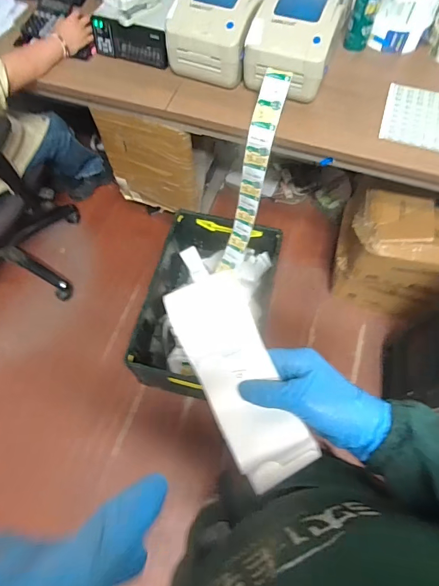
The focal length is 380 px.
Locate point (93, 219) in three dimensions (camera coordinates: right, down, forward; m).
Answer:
(-0.577, -0.335, 1.703)

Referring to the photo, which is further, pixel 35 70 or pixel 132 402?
pixel 132 402

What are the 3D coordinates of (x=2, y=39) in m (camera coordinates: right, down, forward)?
(-0.640, -0.747, 1.082)

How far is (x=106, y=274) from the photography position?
1551mm

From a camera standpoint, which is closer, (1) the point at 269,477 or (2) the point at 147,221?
(1) the point at 269,477

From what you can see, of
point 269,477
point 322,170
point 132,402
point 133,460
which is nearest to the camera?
point 269,477

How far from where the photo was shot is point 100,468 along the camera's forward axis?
131.9cm

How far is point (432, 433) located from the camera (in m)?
0.319

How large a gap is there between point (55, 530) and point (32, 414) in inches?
15.25

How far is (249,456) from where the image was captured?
325 mm

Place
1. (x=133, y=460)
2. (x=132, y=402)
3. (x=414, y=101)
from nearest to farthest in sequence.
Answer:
(x=414, y=101), (x=133, y=460), (x=132, y=402)

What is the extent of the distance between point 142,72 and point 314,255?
0.944 m

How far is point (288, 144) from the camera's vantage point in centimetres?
95.7

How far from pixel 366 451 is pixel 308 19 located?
0.941 m

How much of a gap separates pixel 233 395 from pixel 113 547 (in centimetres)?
22.2

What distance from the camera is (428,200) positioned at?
1.043 m

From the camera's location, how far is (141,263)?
1596 mm

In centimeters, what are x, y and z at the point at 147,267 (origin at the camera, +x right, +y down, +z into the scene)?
(-30.1, -10.8, 157.5)

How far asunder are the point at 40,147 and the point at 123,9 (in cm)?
52.8

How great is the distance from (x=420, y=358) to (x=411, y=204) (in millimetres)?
449

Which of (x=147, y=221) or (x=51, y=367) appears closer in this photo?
(x=51, y=367)

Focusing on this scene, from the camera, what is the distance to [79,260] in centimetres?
160.5

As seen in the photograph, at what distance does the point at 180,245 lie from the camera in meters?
1.461
